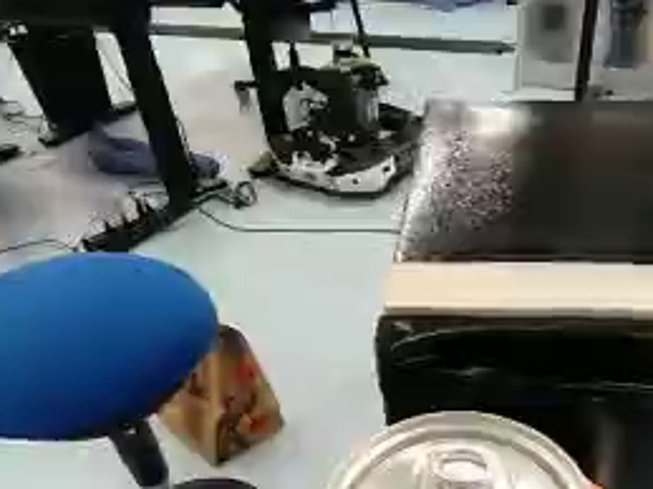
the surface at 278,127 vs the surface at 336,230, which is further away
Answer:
The surface at 278,127 is farther.
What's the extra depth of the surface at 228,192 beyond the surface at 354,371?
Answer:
Roughly 1.03 metres farther from the camera.
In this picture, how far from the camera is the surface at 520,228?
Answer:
Roughly 0.42 metres.
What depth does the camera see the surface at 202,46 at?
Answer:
Approximately 4.80 metres.
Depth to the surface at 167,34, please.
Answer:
The depth is 5.20 metres.
